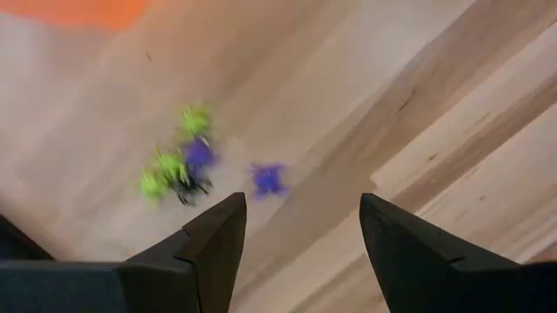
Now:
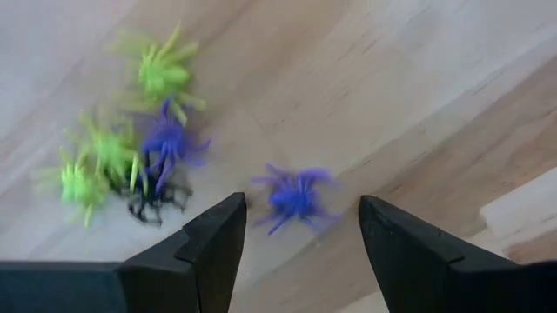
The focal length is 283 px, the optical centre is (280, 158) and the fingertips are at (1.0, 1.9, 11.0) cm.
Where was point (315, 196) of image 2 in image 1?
[279, 178]
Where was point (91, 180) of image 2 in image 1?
[157, 181]
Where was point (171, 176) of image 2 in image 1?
[200, 175]
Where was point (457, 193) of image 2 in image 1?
[355, 169]
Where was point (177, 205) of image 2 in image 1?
[204, 192]
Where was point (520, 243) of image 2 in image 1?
[399, 193]
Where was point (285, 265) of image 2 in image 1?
[268, 223]
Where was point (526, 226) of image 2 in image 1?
[399, 183]
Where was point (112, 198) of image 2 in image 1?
[168, 190]
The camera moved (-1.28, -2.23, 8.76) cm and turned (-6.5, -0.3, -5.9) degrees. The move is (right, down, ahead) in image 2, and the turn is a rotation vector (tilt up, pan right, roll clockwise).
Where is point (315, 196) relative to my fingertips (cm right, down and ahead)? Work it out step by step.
Match in image 1: (279, 178)
Lens distortion: small
Without the rotation = (279, 178) rotated by (6.5, 0.3, 5.9) degrees = (280, 146)
Parallax in y = 146 - 196 = -50 px
Pixels from centre = 146 - 158 = -12 px
Depth = (focal length * move down - pixels from centre * move ahead) / parallax = (283 * (-2.23) - (-12) * 8.76) / (-50) = (-631.09 - (-105.12)) / (-50) = -525.97 / (-50) = 10.5 cm
Right of the camera = (x - centre x) * depth / focal length = (315 - 280) * 10.5 / 283 = 1.3 cm
Down from the camera = (y - centre y) * depth / focal length = (196 - 158) * 10.5 / 283 = 1.4 cm
From the fingertips = (right, down, depth) - fingertips = (1.3, 1.4, 10.5) - (1.0, 1.9, 11.0) = (0.3, -0.5, -0.5) cm
Between the fingers? yes
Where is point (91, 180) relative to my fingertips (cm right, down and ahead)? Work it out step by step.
Match in image 1: (157, 181)
Lens distortion: small
Without the rotation = (157, 181) rotated by (6.5, 0.3, 5.9) degrees = (159, 136)
Parallax in x = 159 - 91 = 68 px
Pixels from centre = 159 - 280 = -121 px
Depth = (focal length * move right - pixels from centre * move ahead) / parallax = (283 * (-1.28) - (-121) * 8.76) / 68 = (-362.24 - (-1059.96)) / 68 = 697.72 / 68 = 10.3 cm
Right of the camera = (x - centre x) * depth / focal length = (91 - 280) * 10.3 / 283 = -6.9 cm
Down from the camera = (y - centre y) * depth / focal length = (180 - 158) * 10.3 / 283 = 0.8 cm
From the fingertips = (right, down, depth) - fingertips = (-6.9, 0.8, 10.3) - (1.0, 1.9, 11.0) = (-7.9, -1.1, -0.7) cm
Between the fingers? no
